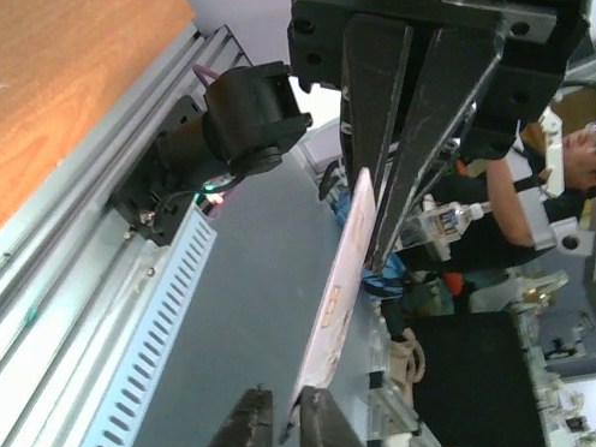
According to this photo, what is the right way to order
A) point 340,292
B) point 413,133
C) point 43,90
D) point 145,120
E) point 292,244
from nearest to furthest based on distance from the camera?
1. point 340,292
2. point 413,133
3. point 43,90
4. point 145,120
5. point 292,244

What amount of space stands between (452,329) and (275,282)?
0.94 meters

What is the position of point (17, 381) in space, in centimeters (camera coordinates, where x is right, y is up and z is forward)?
(-17.8, -10.0, 28.6)

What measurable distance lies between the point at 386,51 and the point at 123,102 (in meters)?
0.37

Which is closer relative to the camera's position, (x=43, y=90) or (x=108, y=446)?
(x=108, y=446)

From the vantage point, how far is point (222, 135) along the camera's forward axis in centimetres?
40.6

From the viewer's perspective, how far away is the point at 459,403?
1192mm

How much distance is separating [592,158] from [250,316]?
1109mm

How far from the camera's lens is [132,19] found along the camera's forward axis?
20.10 inches

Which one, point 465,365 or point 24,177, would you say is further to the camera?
point 465,365

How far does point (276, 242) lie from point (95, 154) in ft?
0.94

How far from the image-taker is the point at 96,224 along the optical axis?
14.95 inches

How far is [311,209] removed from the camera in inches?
30.28

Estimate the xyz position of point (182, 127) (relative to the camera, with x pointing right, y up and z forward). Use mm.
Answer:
(-111, 91, 450)

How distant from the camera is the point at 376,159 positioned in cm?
14.7

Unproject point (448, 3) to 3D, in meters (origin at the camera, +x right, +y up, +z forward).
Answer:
(0.048, 0.071, 0.155)

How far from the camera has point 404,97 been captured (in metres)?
0.16

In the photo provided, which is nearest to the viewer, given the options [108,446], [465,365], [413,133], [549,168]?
[413,133]

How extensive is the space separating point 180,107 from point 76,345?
29.1cm

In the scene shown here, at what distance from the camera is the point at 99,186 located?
39.4cm

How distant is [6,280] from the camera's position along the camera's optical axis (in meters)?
0.30

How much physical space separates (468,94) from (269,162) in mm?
274
